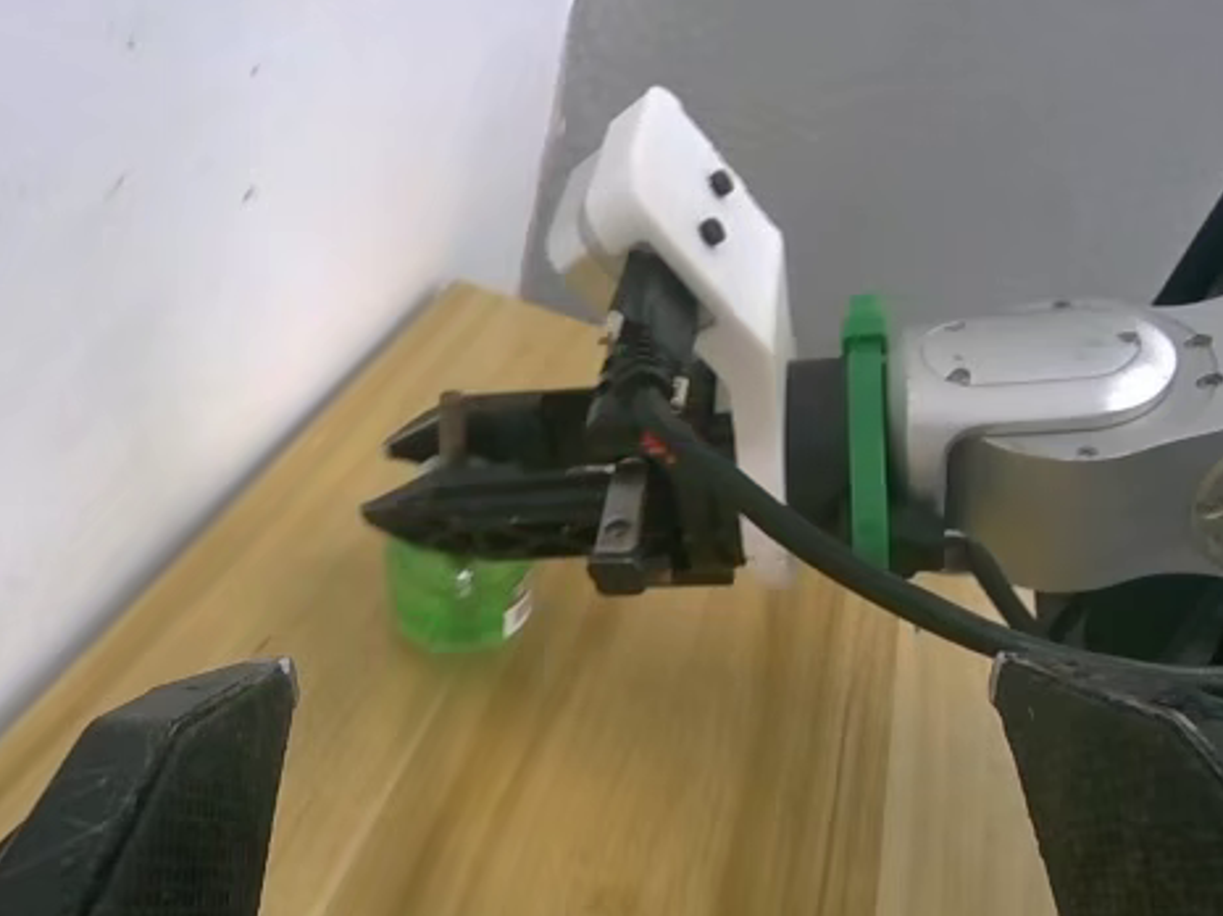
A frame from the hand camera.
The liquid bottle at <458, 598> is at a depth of 0.313 metres.
